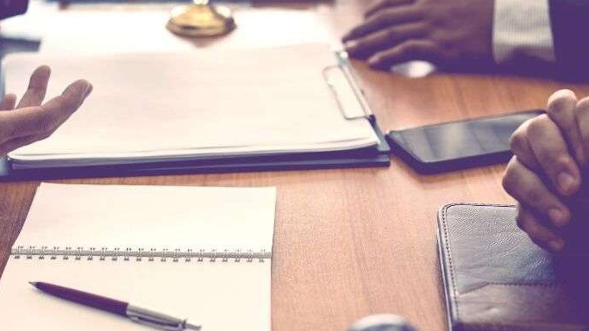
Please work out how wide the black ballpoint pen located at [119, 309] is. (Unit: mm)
Best guess: 9 mm.
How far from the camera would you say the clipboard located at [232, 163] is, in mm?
It's roughly 1220 mm from the lens.
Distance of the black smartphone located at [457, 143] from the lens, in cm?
125.0 cm from the camera.
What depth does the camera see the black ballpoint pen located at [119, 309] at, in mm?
1026 mm.
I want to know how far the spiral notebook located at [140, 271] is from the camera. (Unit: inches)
Somewhere near 42.3 in.
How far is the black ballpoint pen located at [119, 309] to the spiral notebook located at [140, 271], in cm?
Estimated: 5.4 cm.
